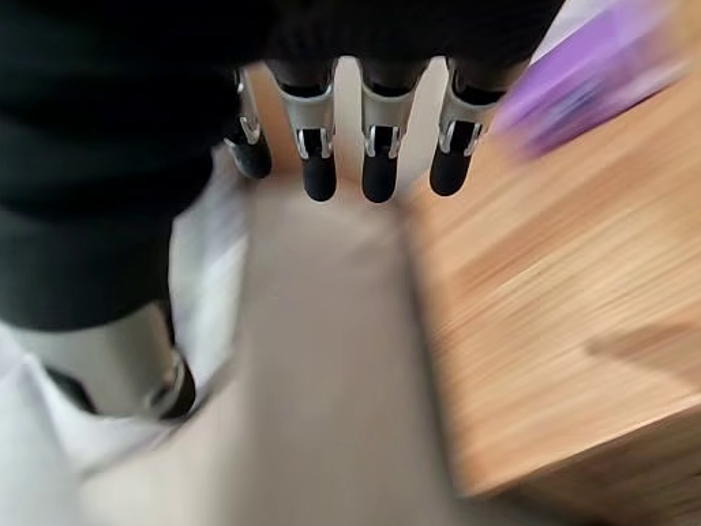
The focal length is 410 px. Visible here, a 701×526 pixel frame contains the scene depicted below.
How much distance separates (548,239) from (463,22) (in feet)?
1.251

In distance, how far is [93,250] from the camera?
0.072 metres

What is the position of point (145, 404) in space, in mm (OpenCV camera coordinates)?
(-67, 46, 132)

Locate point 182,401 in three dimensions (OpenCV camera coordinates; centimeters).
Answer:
(-6.6, 5.5, 15.9)

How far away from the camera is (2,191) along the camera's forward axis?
59 millimetres

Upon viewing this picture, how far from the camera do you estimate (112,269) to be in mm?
82

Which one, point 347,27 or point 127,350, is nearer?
point 347,27

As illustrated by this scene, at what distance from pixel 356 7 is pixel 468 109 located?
77 mm

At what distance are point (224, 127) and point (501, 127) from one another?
496 mm

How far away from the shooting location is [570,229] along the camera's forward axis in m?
0.387

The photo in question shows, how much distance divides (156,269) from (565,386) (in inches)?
13.37

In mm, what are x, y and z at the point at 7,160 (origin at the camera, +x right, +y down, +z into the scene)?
(-45, -13, 55)

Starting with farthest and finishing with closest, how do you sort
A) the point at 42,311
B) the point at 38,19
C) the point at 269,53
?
the point at 42,311 → the point at 269,53 → the point at 38,19

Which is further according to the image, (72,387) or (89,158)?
(72,387)

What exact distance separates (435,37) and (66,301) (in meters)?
0.090

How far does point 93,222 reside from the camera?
2.64 inches

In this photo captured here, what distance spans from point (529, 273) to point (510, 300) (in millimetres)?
32

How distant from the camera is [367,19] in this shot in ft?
0.201

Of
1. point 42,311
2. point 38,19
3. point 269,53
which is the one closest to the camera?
point 38,19

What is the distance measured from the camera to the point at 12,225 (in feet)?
0.218

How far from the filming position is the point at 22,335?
0.098 metres

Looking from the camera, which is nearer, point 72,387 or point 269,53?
point 269,53

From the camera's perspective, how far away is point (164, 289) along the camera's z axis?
0.361ft
